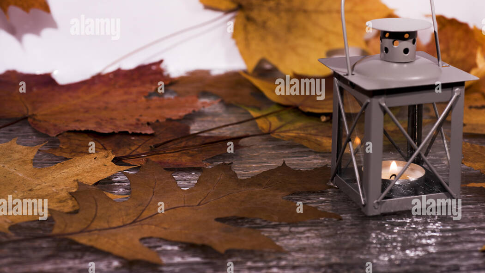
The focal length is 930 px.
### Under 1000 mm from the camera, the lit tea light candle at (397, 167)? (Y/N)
Y

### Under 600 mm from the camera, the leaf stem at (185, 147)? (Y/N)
N

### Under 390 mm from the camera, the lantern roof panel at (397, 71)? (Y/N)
N

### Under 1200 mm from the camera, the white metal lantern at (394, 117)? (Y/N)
Y

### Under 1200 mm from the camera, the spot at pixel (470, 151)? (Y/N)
Y

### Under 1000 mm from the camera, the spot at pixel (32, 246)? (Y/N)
Y

